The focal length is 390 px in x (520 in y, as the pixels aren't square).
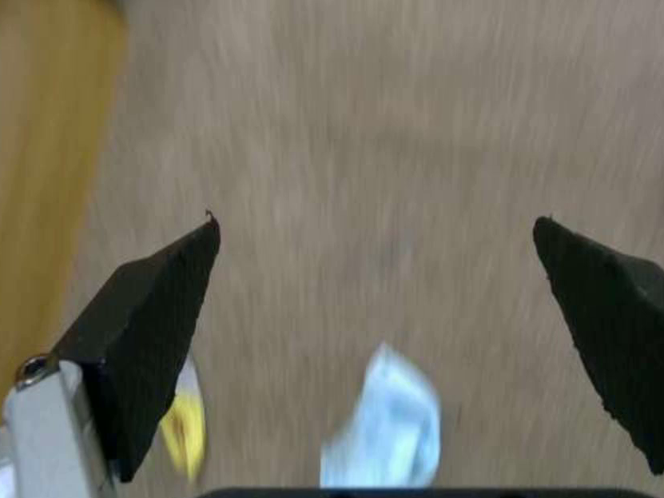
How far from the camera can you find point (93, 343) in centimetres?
7.7

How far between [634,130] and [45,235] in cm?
58.0

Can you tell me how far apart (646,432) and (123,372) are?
4.21 inches

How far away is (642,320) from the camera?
0.260ft

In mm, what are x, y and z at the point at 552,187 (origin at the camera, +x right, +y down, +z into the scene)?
(136, -29, 234)

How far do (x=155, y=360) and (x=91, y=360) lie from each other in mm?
18

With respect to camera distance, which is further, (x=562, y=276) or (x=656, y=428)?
(x=562, y=276)

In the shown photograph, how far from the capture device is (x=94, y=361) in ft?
0.240

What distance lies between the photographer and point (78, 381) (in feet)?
0.235

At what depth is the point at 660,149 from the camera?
0.208m

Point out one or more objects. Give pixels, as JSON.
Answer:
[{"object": "mask", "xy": [386, 427]}]

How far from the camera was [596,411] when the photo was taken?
21.7cm

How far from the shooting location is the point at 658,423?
76 mm

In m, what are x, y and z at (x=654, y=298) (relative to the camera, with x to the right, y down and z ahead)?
(0.067, 0.008, 0.078)

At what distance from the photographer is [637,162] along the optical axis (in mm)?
213

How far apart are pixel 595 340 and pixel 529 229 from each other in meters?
0.159
